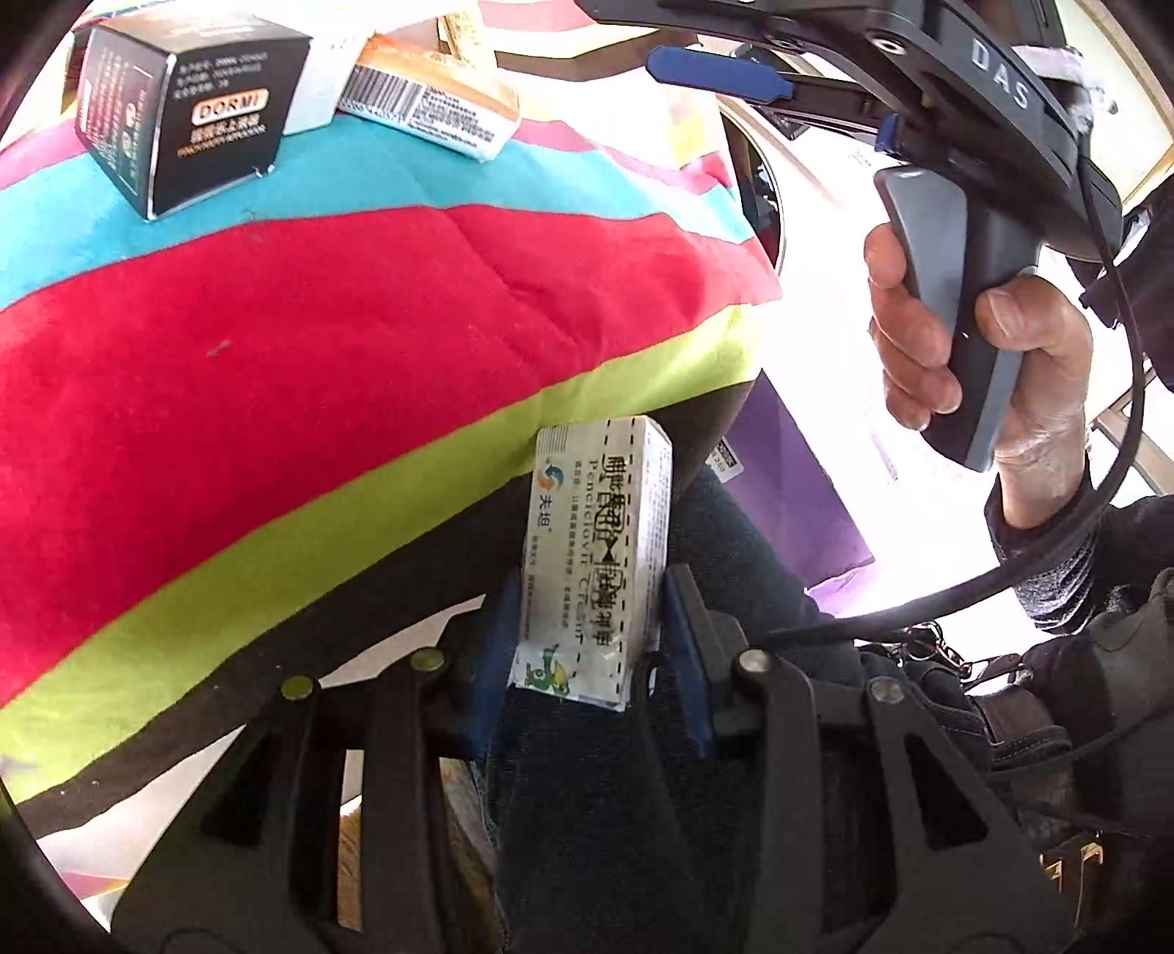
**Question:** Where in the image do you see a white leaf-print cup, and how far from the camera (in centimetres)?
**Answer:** I'd need a view that shows the white leaf-print cup, and this one doesn't.

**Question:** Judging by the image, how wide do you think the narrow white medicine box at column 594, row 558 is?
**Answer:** Approximately 3.8 centimeters.

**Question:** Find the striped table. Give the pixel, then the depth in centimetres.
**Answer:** column 294, row 352, 8.0 centimeters

